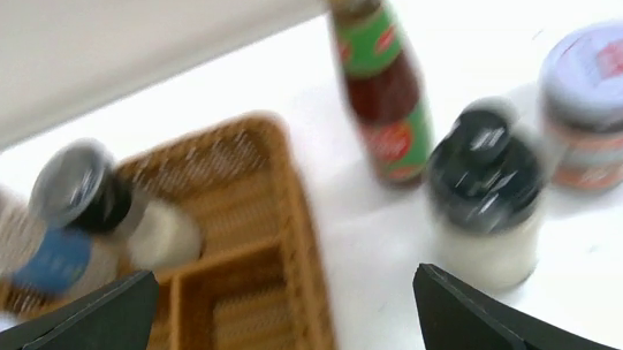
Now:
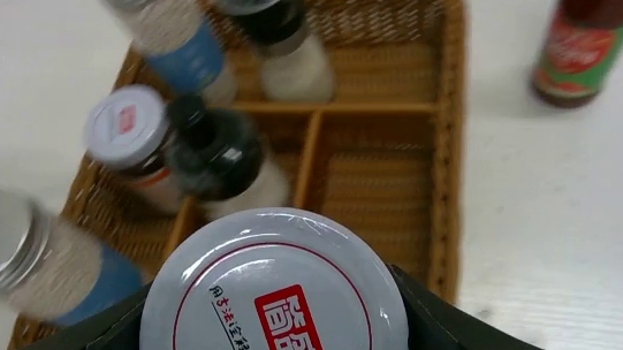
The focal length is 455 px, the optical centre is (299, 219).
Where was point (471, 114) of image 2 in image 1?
[332, 219]
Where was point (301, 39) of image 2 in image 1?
[139, 215]
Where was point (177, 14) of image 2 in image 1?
[14, 234]
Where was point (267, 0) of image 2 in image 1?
[79, 205]
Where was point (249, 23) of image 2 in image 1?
[73, 226]
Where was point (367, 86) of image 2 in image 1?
[232, 224]
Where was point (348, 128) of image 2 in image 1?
[214, 278]
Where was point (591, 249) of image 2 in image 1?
hidden
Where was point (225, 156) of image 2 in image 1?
out of view
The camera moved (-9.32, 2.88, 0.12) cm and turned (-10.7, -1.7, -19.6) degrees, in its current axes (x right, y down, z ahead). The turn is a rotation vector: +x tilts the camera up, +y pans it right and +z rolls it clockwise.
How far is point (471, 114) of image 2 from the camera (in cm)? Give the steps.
In image 1: (332, 219)
Lens distortion: small
Corrected for the turn = (332, 219) rotated by (10.7, 1.7, 19.6) degrees = (359, 148)
Disparity in x = 359 − 471 = -112 px
Pixels from centre = 359 − 299 = 60 px
Depth = (focal length × move right − pixels from centre × move ahead) ÷ disparity = (455 × (-9.32) − 60 × 0.12) ÷ (-112) = (-4240.6 − 7.2) ÷ (-112) = -4247.8 ÷ (-112) = 37.9 cm
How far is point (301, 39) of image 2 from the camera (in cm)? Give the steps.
In image 1: (139, 215)
Lens distortion: small
Corrected for the turn = (139, 215) rotated by (10.7, 1.7, 19.6) degrees = (175, 78)
Disparity in x = 175 − 301 = -126 px
Pixels from centre = 175 − 299 = -124 px
Depth = (focal length × move right − pixels from centre × move ahead) ÷ disparity = (455 × (-9.32) − (-124) × 0.12) ÷ (-126) = (-4240.6 − (-14.88)) ÷ (-126) = -4225.72 ÷ (-126) = 33.5 cm
